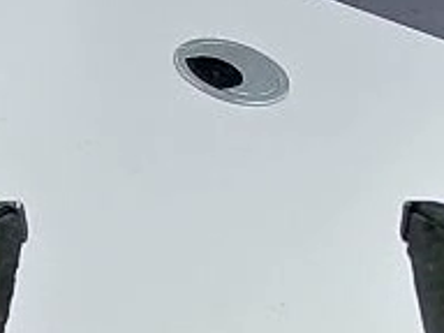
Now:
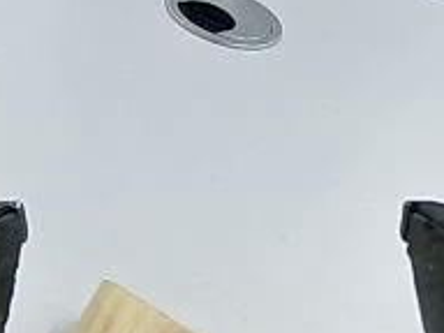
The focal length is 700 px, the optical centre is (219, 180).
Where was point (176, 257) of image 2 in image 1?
[174, 326]
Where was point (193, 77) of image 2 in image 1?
[198, 135]
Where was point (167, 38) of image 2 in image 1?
[173, 95]
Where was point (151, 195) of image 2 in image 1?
[151, 260]
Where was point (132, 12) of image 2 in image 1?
[141, 69]
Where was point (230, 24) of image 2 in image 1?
[237, 79]
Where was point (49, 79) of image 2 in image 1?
[56, 141]
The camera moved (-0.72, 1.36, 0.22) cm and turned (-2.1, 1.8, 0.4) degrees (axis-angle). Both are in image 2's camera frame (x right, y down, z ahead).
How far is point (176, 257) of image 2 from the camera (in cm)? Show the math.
Same point in image 1: (174, 326)
Lens distortion: small
Corrected for the turn = (174, 326) rotated by (2.1, -1.8, -0.4) degrees = (153, 300)
Disparity in y = 300 - 257 = 43 px
Pixels from centre = 300 - 180 = 120 px
Depth = (focal length * move down - pixels from centre * move ahead) / disparity = (700 * 1.36 - 120 * 0.22) / 43 = (952 - 26.4) / 43 = 925.6 / 43 = 21.5 cm
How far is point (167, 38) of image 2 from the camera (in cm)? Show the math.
Same point in image 1: (173, 95)
Lens distortion: small
Corrected for the turn = (173, 95) rotated by (2.1, -1.8, -0.4) degrees = (150, 69)
Disparity in y = 69 - 38 = 31 px
Pixels from centre = 69 - 180 = -111 px
Depth = (focal length * move down - pixels from centre * move ahead) / disparity = (700 * 1.36 - (-111) * 0.22) / 31 = (952 - (-24.42)) / 31 = 976.42 / 31 = 31.5 cm
